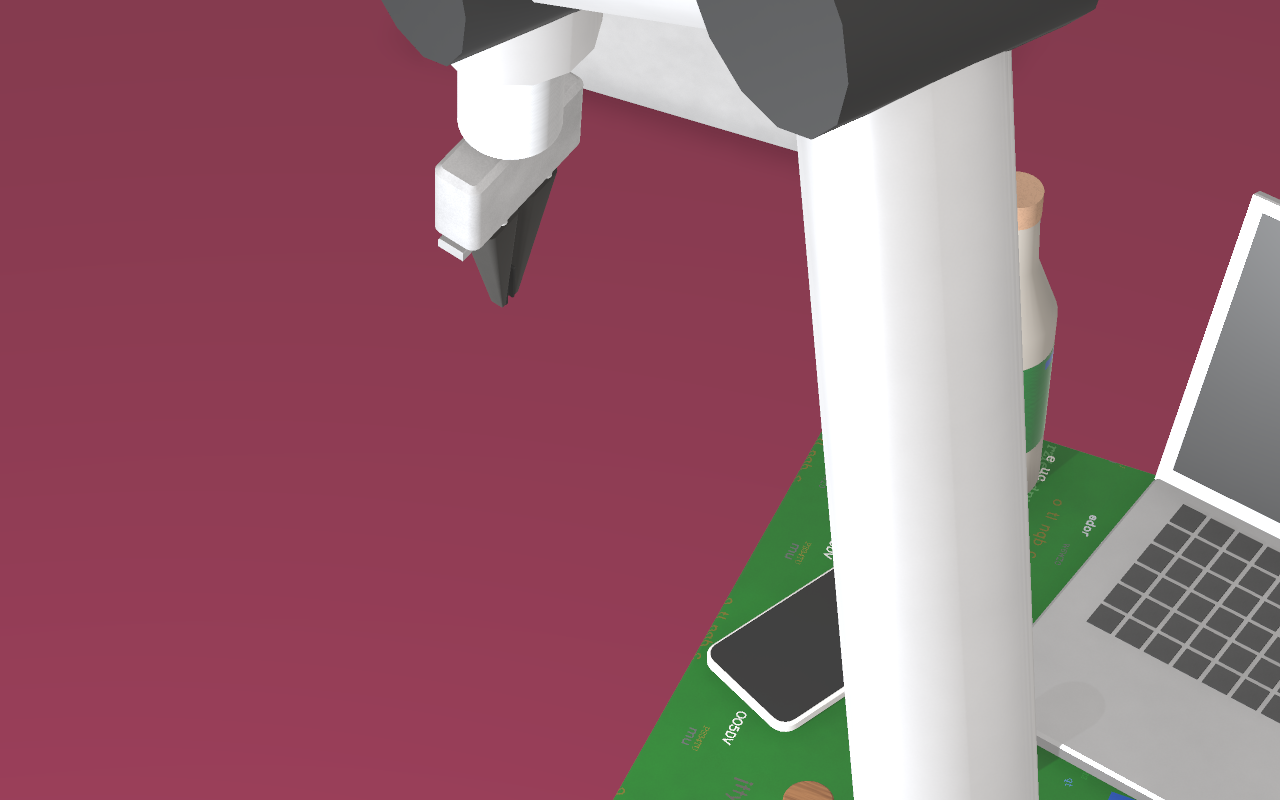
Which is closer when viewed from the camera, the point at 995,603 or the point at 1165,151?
the point at 995,603

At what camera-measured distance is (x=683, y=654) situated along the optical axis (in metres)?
2.701

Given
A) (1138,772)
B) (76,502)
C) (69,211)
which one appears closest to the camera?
(1138,772)

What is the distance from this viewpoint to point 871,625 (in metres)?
1.248

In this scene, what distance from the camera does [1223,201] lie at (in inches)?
120.75

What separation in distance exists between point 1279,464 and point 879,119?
2.891ft

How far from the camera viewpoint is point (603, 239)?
3042 mm

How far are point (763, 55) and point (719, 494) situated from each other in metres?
1.744

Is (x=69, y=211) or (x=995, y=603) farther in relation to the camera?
(x=69, y=211)

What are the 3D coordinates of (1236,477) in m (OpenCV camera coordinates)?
(0.353, 0.046, 1.930)

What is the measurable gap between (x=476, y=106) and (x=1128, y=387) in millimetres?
1585

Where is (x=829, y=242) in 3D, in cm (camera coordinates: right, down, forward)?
(6.6, -5.5, 114.2)

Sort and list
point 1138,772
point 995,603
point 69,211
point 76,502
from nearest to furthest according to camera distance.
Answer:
point 995,603, point 1138,772, point 76,502, point 69,211

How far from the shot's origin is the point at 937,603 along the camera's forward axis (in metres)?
1.228

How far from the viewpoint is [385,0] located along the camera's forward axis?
4.421 ft

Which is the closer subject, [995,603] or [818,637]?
[995,603]

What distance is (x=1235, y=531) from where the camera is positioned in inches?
76.00

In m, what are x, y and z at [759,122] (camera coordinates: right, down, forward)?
(0.114, -0.265, 3.112)

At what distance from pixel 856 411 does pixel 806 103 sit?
14.8 centimetres

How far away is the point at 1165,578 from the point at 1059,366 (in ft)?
3.370

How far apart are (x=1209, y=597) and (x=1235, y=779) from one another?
0.131 meters

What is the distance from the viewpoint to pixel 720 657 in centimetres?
187.4

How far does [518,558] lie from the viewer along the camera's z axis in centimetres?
277.5
